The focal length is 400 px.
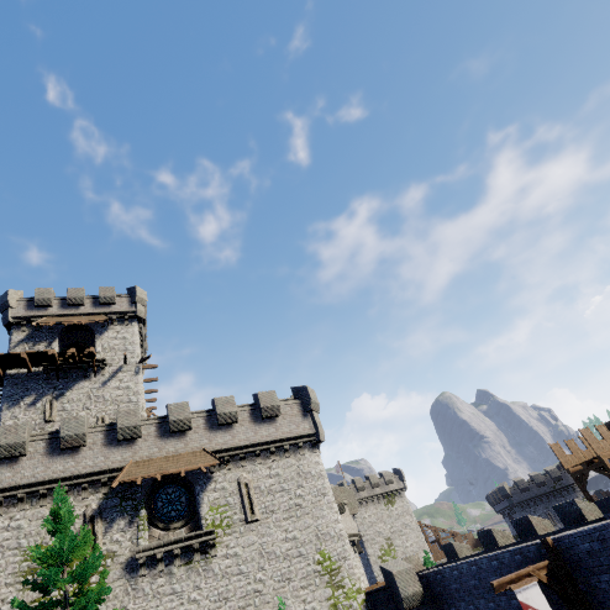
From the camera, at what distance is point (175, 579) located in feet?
62.1

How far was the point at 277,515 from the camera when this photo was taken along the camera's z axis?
22571 mm

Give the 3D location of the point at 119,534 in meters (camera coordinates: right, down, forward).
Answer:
(-9.89, 12.25, 19.43)

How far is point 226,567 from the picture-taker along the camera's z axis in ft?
65.6

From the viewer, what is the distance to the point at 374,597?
831 inches

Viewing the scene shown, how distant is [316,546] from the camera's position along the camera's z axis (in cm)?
2213

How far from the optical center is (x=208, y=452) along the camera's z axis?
2309 cm

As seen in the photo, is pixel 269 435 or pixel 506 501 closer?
pixel 269 435

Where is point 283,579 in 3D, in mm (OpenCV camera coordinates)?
(-1245, 15091, 20473)

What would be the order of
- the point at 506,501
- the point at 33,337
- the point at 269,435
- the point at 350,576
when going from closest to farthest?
the point at 350,576 < the point at 269,435 < the point at 33,337 < the point at 506,501

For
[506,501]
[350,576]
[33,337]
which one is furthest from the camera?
[506,501]

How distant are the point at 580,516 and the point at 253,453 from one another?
17.1 metres

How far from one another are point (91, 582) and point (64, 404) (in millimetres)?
14186

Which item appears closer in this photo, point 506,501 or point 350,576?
point 350,576

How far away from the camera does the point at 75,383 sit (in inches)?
1155

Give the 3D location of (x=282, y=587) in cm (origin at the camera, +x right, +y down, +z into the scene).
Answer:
(-130, 1532, 2022)

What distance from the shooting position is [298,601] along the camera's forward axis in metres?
20.0

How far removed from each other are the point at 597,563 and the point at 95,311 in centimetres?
3573

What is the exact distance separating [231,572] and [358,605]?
7250mm

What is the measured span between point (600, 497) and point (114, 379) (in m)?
75.7

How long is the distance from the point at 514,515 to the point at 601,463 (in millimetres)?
39167

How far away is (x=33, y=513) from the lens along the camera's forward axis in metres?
18.8
